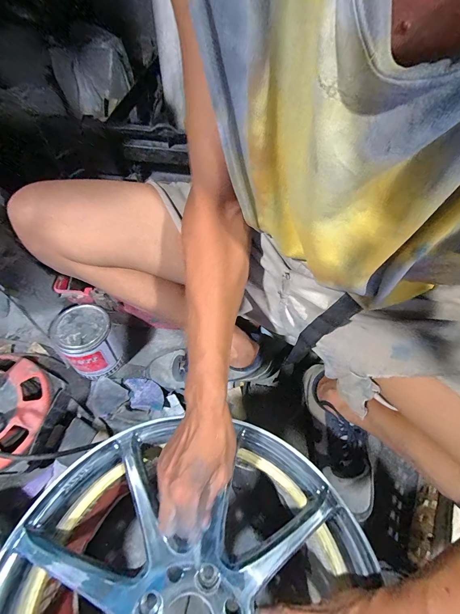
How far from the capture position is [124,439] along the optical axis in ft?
1.225

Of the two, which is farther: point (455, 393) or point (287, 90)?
point (455, 393)

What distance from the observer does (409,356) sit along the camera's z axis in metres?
0.334

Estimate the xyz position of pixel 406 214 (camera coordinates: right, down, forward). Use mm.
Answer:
(116, -61, 189)

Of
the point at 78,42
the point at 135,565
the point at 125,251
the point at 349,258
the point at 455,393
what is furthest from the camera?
the point at 78,42

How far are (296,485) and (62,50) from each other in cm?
112.4

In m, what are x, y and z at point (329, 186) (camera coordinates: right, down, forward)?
(0.066, -0.080, 0.192)

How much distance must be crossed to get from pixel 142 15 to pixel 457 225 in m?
1.116

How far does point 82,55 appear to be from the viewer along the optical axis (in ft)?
2.557

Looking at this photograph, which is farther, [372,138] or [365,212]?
[365,212]

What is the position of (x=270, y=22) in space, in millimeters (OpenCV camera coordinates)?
(23, -162, 163)

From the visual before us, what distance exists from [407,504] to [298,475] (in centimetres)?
32.0

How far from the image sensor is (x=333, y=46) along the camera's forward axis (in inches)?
5.89

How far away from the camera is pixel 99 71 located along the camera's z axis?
0.795 metres

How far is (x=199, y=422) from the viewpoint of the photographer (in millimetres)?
310

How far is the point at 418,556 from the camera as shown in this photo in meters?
0.465

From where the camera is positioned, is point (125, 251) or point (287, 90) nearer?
point (287, 90)

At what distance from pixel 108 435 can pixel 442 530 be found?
56.2 centimetres

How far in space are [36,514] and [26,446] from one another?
0.179 m

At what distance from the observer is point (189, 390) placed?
325 mm

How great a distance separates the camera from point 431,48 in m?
0.151

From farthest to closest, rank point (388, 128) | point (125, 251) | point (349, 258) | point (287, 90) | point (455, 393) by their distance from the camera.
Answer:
1. point (125, 251)
2. point (455, 393)
3. point (349, 258)
4. point (287, 90)
5. point (388, 128)

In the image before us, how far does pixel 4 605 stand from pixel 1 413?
0.264 metres
